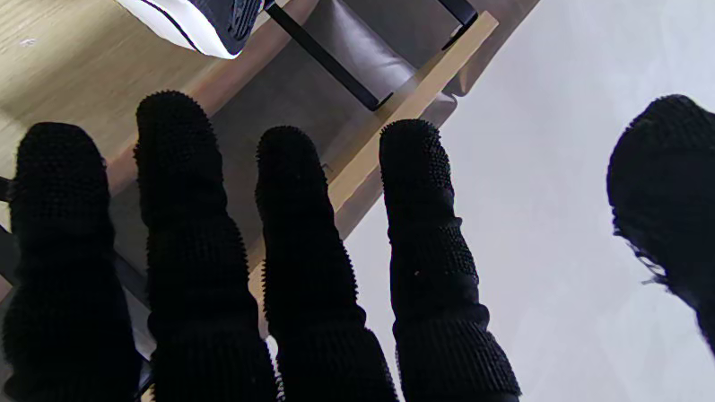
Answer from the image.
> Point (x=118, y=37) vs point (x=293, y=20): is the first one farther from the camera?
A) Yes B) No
B)
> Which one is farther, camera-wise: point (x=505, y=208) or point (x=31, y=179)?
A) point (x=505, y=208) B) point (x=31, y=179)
A)
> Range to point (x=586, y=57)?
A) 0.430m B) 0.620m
B)
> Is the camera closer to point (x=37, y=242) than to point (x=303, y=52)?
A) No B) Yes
B)
